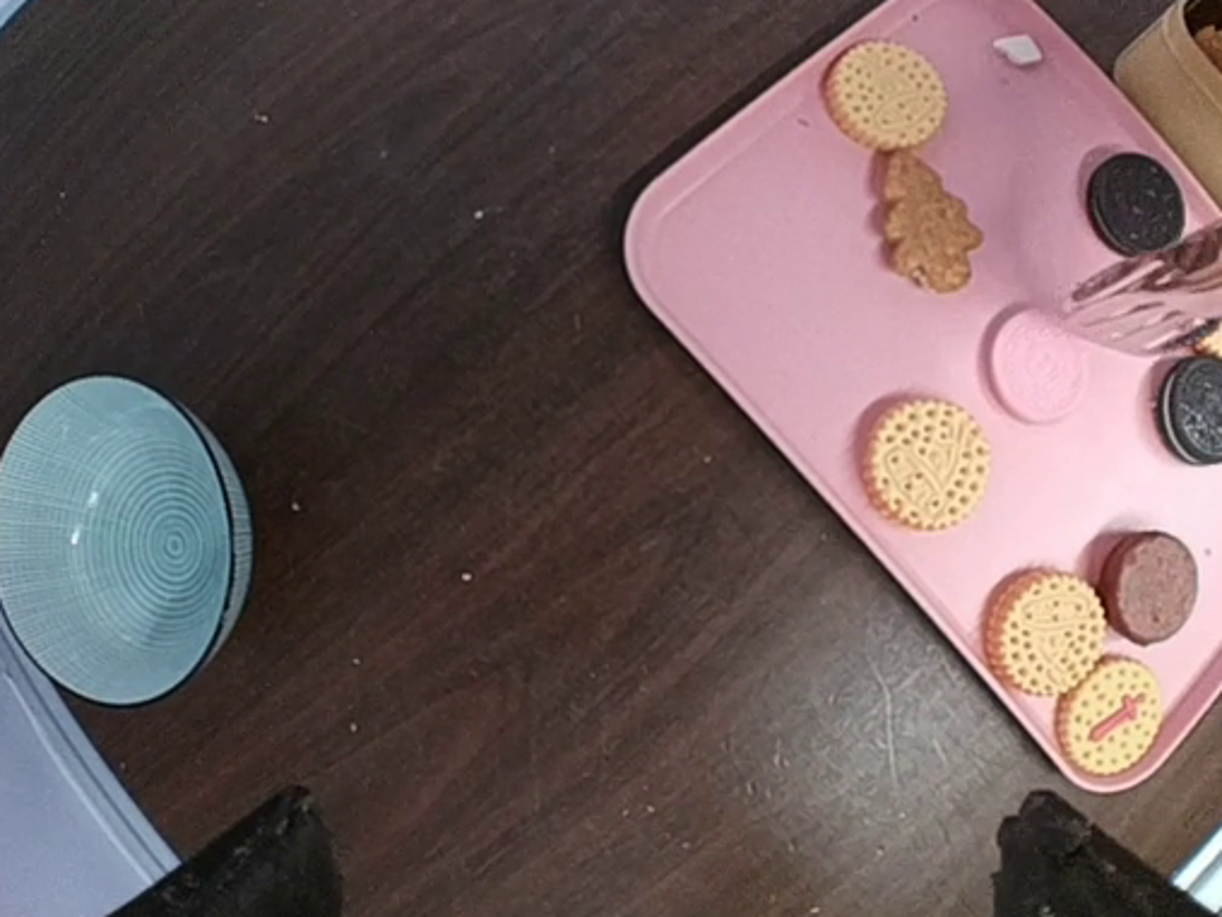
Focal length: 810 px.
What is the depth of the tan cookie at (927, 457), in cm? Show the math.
Real size ≈ 4.6 cm
Edges: (927, 400), (927, 530)
Size in pixels = 530 − 400 = 130 px
Distance = focal length × real size / size in pixels = 810 × 4.6 / 130 = 28.7 cm
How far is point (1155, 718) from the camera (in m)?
0.274
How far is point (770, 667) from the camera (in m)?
0.282
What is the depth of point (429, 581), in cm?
28.3
